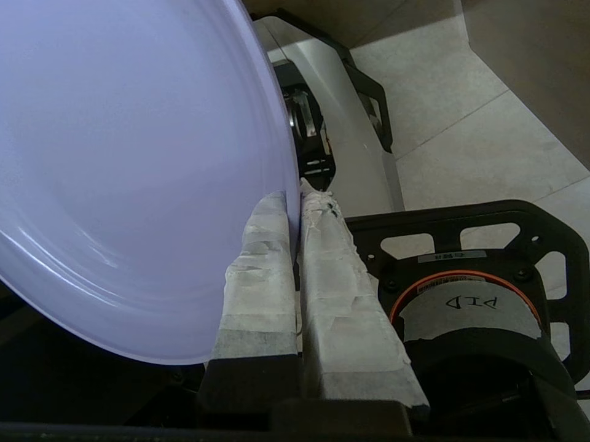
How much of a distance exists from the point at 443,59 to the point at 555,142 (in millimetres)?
385

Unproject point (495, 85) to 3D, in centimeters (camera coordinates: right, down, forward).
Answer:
(50.6, -34.4, 105.7)

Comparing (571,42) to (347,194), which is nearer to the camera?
(571,42)

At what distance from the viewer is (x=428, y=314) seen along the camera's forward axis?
28.7 centimetres

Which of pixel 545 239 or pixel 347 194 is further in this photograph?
pixel 347 194

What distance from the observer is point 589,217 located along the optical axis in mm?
1226

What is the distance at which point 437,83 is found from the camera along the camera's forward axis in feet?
3.52

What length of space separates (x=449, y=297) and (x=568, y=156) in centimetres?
107.4

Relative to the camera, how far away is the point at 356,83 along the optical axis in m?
0.89

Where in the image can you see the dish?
[75, 166]

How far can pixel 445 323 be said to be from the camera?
27.3 cm

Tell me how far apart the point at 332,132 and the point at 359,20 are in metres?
0.30

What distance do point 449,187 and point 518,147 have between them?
0.661ft

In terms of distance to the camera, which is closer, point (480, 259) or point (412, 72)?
point (480, 259)

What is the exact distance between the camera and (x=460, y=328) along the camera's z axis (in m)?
0.27

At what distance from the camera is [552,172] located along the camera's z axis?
45.95 inches

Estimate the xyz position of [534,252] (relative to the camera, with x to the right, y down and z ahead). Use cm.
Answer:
(18.1, 2.4, 32.0)

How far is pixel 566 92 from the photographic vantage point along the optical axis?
0.44m
